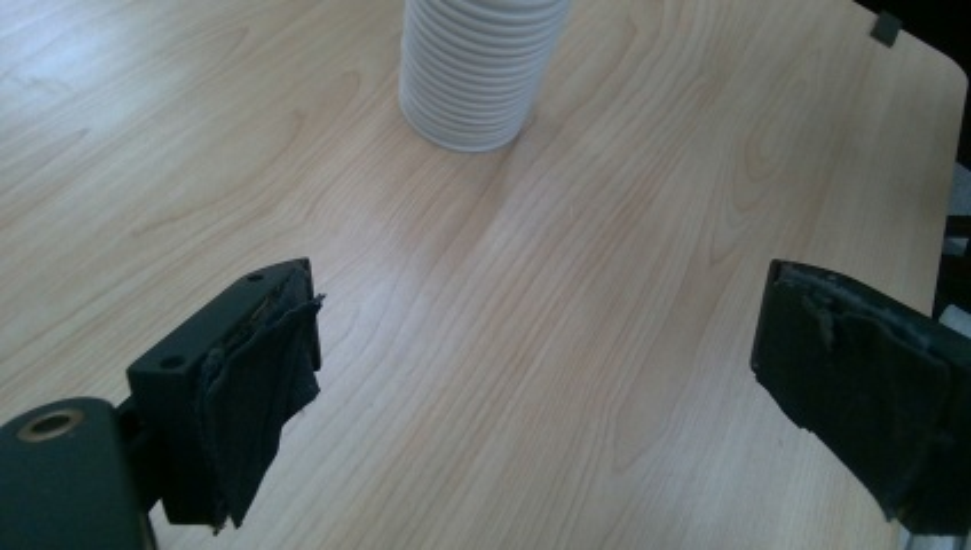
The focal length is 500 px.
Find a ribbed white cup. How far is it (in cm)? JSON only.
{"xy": [477, 42], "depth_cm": 20.9}
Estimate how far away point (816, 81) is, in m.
0.371
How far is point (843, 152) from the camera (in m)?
0.340
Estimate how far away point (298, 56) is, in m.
0.275
